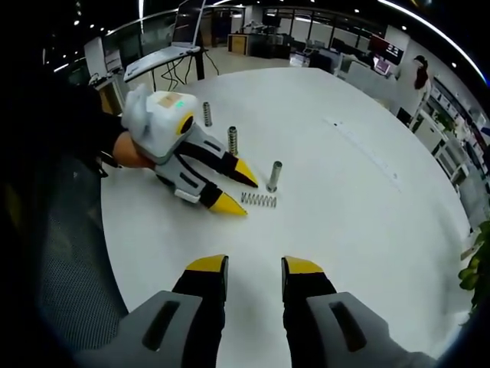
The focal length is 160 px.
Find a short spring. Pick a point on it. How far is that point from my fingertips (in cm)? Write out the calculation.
Where the fingertips would meet: at (256, 261), depth ≈ 12.5 cm
Short spring: at (249, 198), depth ≈ 24.4 cm
Ahead = object depth − fingertip depth = 24.4 − 12.5 = 11.9 cm
Right of the fingertips ≈ -0.7 cm
Down from the fingertips ≈ -4.4 cm
Total distance = √(ahead² + right² + down²) = √(11.9² + (-0.7)² + (-4.4)²) = 12.7 cm
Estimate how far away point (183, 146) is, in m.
0.197
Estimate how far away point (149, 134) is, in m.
0.133
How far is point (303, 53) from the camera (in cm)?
375.3
